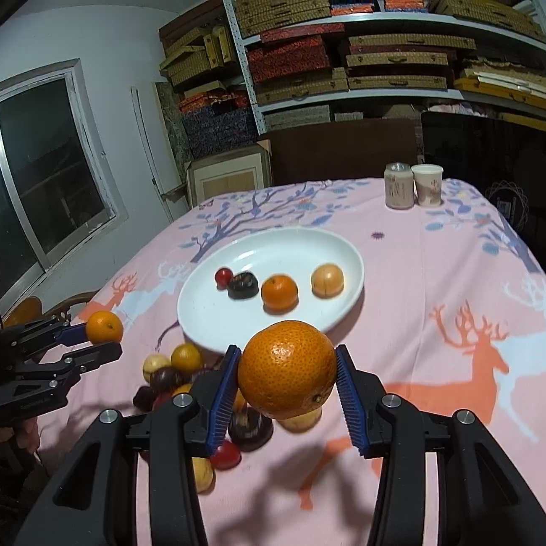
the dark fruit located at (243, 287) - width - 4.5 cm
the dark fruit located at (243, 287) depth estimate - 34.8 cm
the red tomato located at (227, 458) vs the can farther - the can
